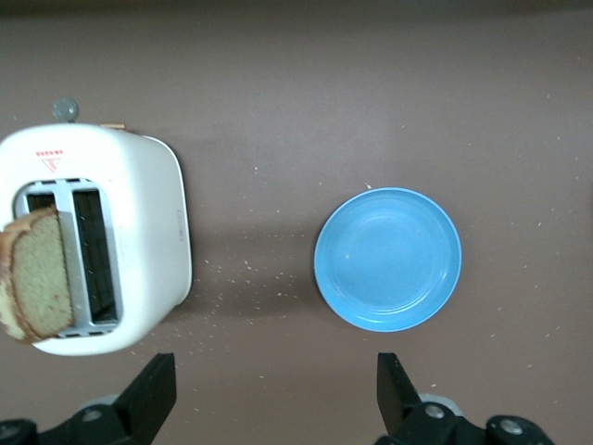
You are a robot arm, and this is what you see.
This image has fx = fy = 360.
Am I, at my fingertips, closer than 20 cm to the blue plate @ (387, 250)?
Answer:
No.
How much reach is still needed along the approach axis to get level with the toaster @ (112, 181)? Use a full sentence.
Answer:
Only counting the approach direction, the toaster @ (112, 181) is forward of the fingertip plane by 16.7 cm.
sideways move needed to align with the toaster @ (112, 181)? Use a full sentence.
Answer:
Lining my fingers up with the toaster @ (112, 181) takes a sideways move of 15.9 cm left.
